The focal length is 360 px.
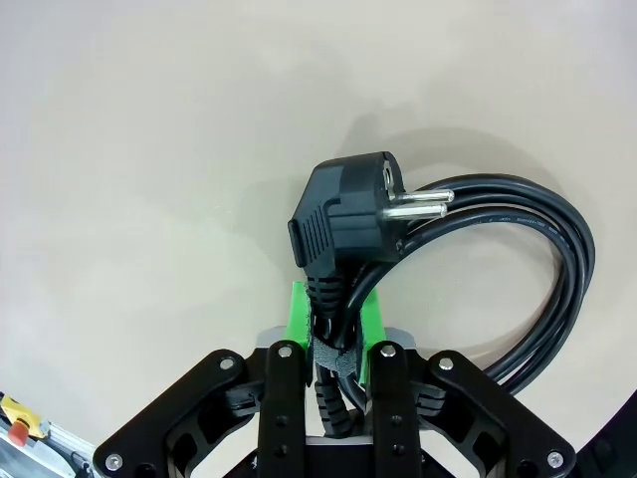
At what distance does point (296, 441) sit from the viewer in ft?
0.25

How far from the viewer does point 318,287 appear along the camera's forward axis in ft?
0.43

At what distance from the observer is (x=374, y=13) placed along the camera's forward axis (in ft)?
0.40

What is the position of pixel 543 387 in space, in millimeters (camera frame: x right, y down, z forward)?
(159, 99, 207)

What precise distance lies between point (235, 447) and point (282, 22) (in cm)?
27.2

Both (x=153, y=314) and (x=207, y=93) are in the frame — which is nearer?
(x=207, y=93)

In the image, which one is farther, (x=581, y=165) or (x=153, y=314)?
(x=153, y=314)

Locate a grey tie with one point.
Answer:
[333,361]

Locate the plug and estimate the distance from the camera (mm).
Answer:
(343, 213), 111 mm

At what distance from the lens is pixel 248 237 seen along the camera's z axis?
0.17 metres

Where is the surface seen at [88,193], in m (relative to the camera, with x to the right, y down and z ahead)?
(-0.121, -0.028, 0.159)

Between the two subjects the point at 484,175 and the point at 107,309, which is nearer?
the point at 484,175

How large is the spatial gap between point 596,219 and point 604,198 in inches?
0.50

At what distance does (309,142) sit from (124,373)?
196 millimetres

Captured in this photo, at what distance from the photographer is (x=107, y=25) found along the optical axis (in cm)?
12.4

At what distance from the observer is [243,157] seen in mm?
151

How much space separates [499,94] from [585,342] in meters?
0.17

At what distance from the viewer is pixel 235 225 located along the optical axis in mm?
164

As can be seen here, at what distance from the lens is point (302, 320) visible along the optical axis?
128 mm
